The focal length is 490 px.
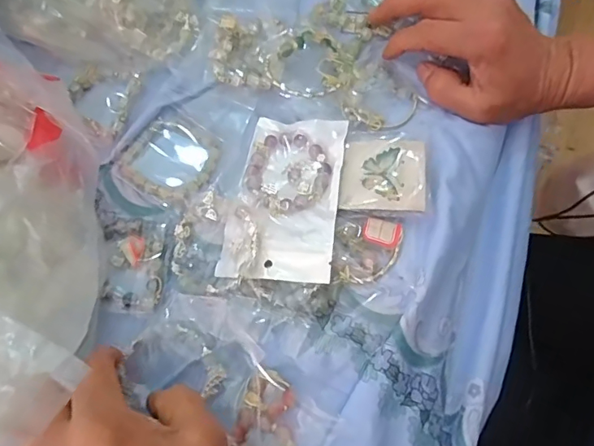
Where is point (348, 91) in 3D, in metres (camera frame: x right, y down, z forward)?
(0.038, -0.098, 0.363)

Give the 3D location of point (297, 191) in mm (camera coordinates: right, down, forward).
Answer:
(0, -21, 333)

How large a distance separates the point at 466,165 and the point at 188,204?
0.201 m

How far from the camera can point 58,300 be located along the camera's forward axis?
25.7cm

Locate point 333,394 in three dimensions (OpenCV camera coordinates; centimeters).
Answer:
(2.2, 10.4, 29.6)

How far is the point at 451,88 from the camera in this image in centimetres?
35.6

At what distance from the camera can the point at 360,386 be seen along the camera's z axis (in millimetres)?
291

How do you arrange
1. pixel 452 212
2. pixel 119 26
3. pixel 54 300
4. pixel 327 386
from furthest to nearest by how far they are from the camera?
pixel 119 26 → pixel 452 212 → pixel 327 386 → pixel 54 300

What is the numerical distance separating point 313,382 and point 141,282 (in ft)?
0.421

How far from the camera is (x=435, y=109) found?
36.6cm

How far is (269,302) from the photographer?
0.308m

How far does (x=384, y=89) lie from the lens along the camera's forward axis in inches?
14.64

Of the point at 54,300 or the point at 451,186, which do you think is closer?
the point at 54,300

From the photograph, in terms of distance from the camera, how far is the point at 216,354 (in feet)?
0.997

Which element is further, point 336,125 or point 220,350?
point 336,125

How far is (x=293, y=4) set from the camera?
0.397 metres

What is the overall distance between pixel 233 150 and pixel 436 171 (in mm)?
146

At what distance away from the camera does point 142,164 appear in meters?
0.351

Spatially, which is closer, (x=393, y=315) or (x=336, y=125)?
(x=393, y=315)

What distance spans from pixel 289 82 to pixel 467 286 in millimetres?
200

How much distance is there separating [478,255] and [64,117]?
289mm

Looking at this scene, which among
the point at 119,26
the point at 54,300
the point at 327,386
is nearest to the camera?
the point at 54,300

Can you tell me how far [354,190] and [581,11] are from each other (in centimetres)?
134.5
